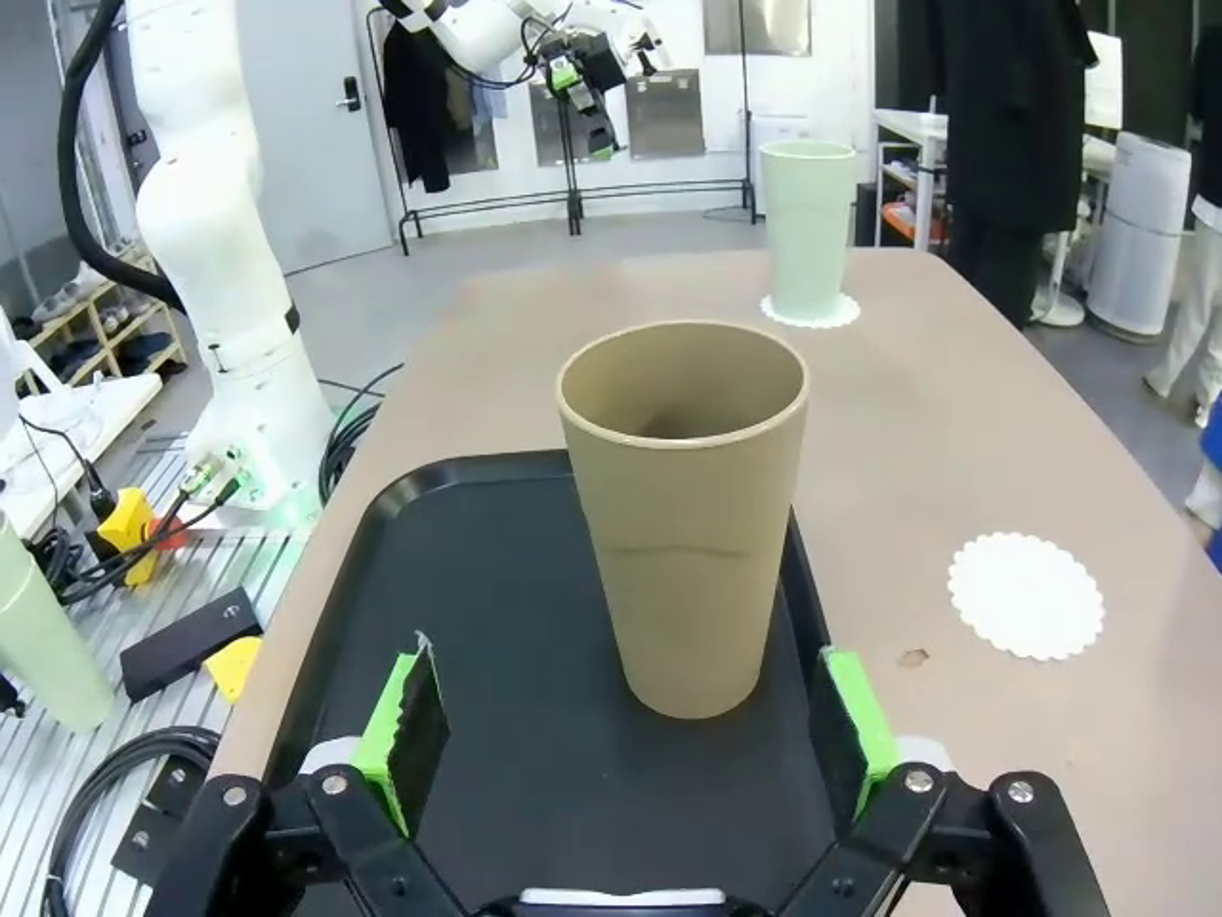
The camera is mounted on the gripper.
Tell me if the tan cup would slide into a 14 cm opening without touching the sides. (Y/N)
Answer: Y.
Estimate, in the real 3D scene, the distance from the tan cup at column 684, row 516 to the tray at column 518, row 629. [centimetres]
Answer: About 16.6 cm.
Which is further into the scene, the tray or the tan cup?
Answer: Looks like the tray.
